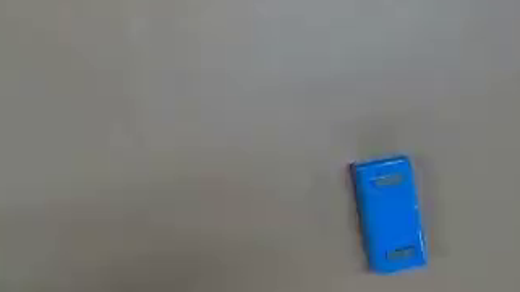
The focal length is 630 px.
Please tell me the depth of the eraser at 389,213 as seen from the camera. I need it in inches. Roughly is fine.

24 in.

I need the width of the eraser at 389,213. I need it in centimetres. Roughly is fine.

6 cm.

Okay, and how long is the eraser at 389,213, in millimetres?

112 mm.

